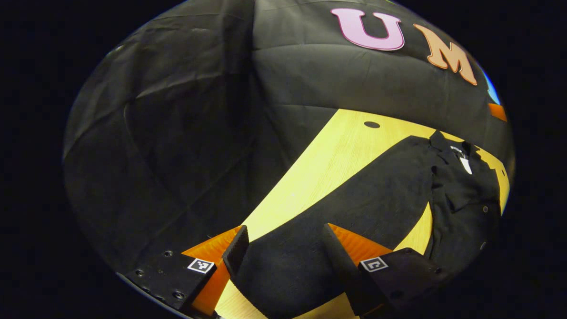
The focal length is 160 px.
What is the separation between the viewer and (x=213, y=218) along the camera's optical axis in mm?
513

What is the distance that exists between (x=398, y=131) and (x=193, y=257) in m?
0.561

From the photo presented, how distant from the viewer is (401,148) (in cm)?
27.4

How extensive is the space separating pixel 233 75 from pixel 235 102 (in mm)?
131

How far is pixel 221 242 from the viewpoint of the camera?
9.8 cm

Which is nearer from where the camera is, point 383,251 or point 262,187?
point 383,251

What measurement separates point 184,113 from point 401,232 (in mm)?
557

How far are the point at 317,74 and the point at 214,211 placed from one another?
76.2cm

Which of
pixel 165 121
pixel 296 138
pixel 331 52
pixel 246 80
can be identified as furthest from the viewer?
pixel 296 138

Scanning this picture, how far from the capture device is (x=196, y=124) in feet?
1.317

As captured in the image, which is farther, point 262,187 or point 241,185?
point 262,187

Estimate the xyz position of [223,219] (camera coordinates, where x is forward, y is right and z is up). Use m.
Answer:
(0.562, -0.261, -0.291)

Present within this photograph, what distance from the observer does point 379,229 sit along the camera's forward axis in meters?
0.145

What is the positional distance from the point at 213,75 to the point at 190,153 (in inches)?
12.15

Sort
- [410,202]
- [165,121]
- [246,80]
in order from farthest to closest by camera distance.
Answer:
[246,80], [165,121], [410,202]

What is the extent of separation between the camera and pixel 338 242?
0.099 meters

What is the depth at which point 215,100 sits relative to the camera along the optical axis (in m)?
0.448

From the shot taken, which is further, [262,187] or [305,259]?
[262,187]

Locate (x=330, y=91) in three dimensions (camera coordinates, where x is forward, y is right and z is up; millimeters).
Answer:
(558, 198, 331)

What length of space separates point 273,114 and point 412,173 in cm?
69.6

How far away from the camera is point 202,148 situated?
0.442 metres

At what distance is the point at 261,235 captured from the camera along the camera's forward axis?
0.170 metres

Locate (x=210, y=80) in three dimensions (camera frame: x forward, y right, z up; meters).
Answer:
(0.396, -0.245, 0.301)
